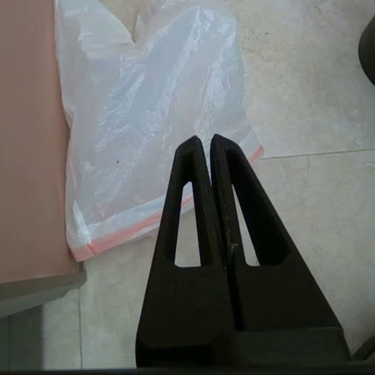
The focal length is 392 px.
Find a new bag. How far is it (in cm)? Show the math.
Location: (144, 107)
Edge pixels: (66, 118), (244, 107)
Apparent size = sqrt((244 - 66)^2 + (118 - 107)^2) = 178 px
Real size ≈ 27.2 cm
Depth = focal length * real size / apparent size = 392 * 27.2 / 178 = 59.9 cm
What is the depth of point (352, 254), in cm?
66.9
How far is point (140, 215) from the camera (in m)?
0.570
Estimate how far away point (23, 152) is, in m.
0.446
